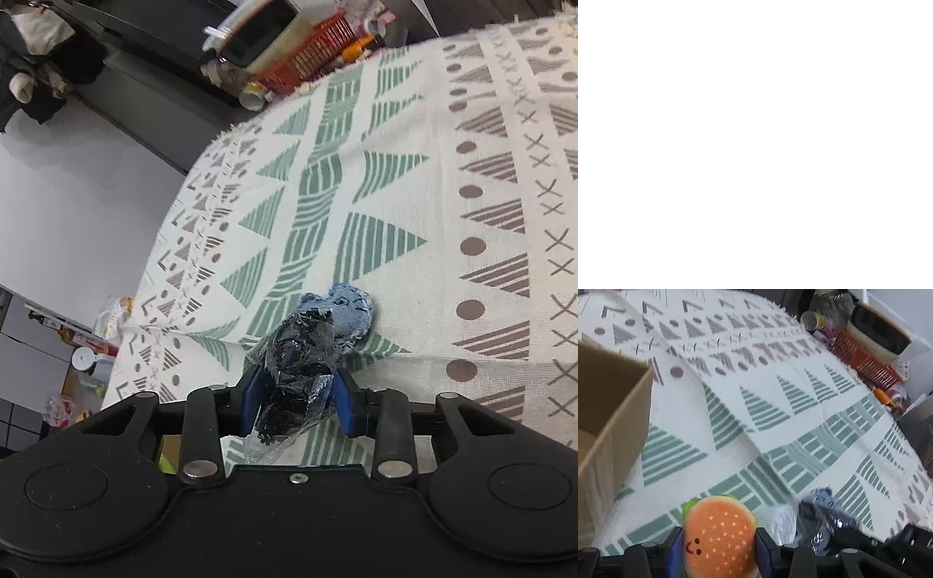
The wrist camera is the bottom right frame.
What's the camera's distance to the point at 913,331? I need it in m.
0.666 m
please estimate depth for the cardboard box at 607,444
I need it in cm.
12.0 cm
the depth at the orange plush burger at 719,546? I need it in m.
0.121 m
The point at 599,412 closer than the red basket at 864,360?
yes
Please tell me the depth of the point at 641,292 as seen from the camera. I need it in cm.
40.7 cm
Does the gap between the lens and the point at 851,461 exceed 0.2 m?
yes
